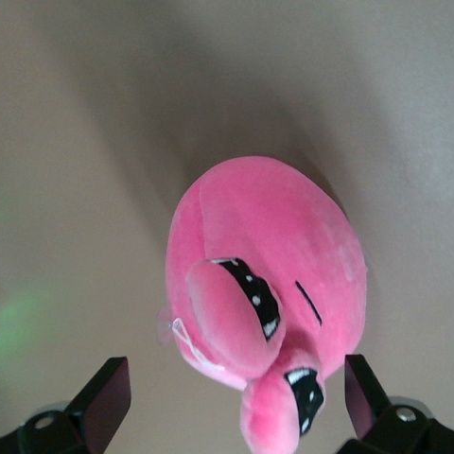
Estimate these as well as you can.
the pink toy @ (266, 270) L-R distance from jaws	1.4 centimetres to the right.
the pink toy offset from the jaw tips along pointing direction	5.8 centimetres.
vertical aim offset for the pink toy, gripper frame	2.9 centimetres up.
